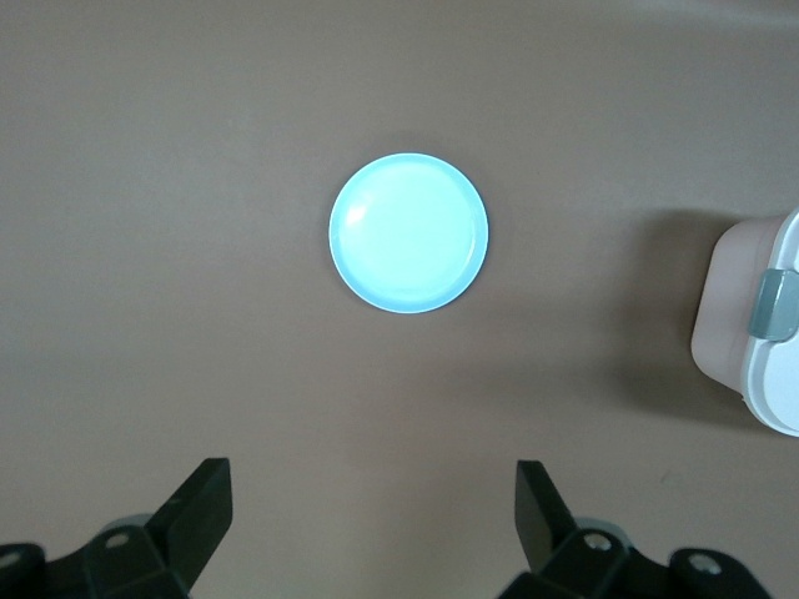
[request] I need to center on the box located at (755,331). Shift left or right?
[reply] right
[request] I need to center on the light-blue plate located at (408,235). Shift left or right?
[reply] right
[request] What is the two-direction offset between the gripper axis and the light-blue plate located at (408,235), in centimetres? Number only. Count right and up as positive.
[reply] (1.6, 10.9)
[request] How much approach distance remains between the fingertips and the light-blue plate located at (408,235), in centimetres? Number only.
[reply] 42.5
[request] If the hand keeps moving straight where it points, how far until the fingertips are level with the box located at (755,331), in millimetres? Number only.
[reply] 284
